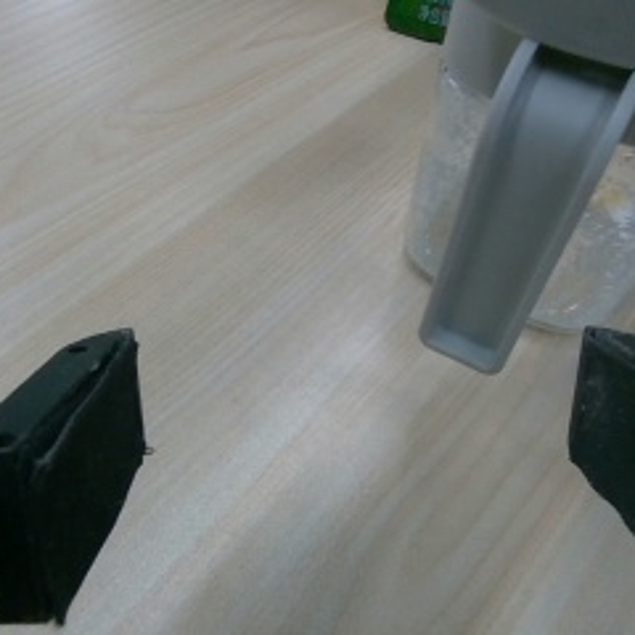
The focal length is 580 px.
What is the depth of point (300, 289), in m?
0.186
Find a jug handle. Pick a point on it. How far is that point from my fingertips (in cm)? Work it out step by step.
Where the fingertips would meet: pixel (361, 356), depth ~ 11.4 cm
Jug handle: pixel (567, 99), depth ~ 10.3 cm
Ahead = object depth - fingertip depth = 10.3 - 11.4 = -1.1 cm
Right of the fingertips ~ 3.7 cm
Down from the fingertips ~ -4.7 cm
Straight-line distance = sqrt(ahead**2 + right**2 + down**2) = sqrt((-1.1)**2 + 3.7**2 + (-4.7)**2) = 6.1 cm
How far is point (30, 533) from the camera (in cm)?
6.3
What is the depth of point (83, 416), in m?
0.073
